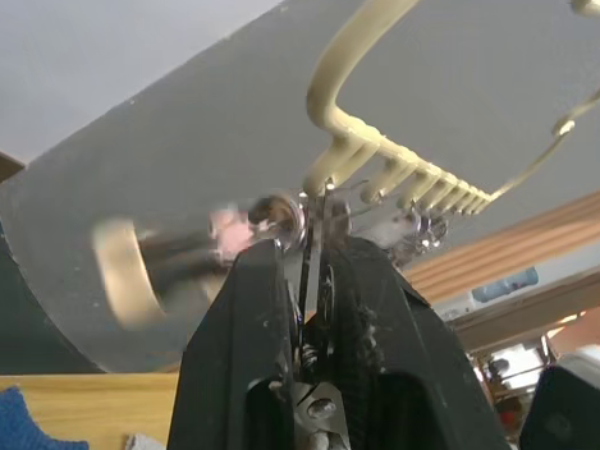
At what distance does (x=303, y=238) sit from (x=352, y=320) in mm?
34

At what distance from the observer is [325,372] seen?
88 mm

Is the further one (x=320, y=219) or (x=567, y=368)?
(x=567, y=368)

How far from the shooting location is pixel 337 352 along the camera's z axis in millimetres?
81

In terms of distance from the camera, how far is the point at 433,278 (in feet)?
1.980

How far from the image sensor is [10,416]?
0.299 meters

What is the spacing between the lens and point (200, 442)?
0.061 metres

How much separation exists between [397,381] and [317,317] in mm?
28

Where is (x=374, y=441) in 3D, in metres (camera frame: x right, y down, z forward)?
(0.010, 0.030, 0.069)

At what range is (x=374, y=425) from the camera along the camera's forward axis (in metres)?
0.068

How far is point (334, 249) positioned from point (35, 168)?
1152 mm

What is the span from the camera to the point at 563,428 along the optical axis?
0.476ft

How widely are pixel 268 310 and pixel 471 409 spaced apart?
30 mm

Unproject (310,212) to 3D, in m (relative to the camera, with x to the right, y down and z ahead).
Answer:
(0.002, -0.003, 0.104)

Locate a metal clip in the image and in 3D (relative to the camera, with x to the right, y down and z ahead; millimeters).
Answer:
(285, 219), at (-3, -1, 107)

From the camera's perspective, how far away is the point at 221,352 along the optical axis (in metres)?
0.069

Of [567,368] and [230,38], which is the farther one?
[230,38]
